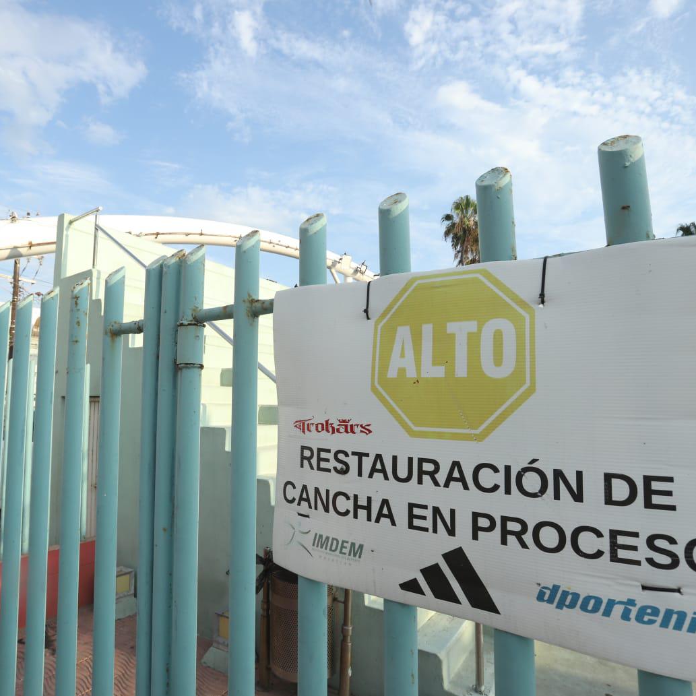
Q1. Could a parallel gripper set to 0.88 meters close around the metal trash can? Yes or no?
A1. yes

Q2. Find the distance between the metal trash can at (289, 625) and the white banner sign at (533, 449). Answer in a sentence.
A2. Measured point to point, the metal trash can at (289, 625) and the white banner sign at (533, 449) are 3.33 meters apart.

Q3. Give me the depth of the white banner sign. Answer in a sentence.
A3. The range from the camera to the white banner sign is 1.74 meters.

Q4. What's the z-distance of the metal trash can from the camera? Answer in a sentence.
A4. The estimated depth of the metal trash can from the camera is 4.46 meters.

